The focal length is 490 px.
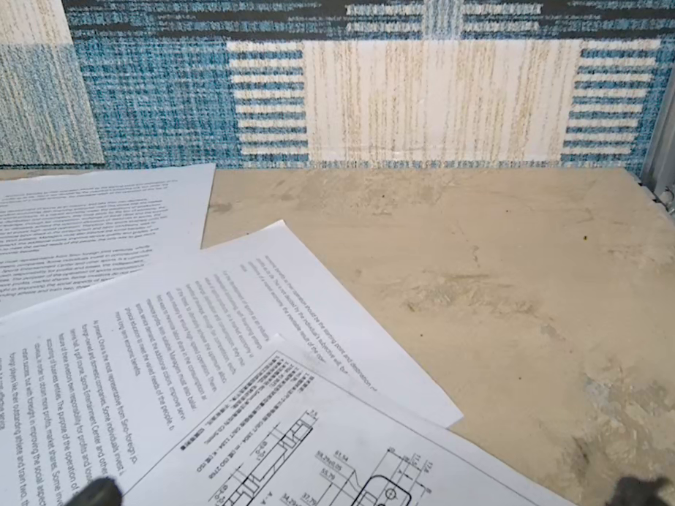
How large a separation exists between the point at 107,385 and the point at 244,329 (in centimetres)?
7.8

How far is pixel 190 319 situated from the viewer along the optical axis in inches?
12.52

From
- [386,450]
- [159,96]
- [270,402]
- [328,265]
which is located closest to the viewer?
[386,450]

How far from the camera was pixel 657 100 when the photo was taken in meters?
0.437

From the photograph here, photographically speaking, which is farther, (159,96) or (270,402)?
(159,96)

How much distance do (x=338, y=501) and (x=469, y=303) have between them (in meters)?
0.150

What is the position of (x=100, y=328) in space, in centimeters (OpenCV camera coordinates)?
(-14.5, 4.3, 31.5)

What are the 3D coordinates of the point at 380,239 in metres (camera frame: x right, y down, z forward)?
(0.034, -0.010, 0.383)

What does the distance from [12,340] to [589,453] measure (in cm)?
32.8

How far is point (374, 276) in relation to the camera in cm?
34.7

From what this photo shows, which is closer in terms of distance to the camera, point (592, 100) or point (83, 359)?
point (83, 359)

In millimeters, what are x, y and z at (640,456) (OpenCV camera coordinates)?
(145, 91, 232)

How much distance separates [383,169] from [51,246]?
28.7cm

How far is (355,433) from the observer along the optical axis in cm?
24.9

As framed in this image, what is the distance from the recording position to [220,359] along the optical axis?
29.0 cm

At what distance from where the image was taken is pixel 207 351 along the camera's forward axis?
0.972 ft

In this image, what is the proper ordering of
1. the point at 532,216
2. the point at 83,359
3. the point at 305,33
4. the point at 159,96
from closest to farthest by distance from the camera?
the point at 83,359 → the point at 532,216 → the point at 305,33 → the point at 159,96

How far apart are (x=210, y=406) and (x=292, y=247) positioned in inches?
5.48

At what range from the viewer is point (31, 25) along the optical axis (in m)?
0.457

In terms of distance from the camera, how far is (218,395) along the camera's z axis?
0.271 meters

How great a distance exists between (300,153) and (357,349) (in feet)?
0.841

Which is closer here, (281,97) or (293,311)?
(293,311)

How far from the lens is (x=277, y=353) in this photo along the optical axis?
29.3cm
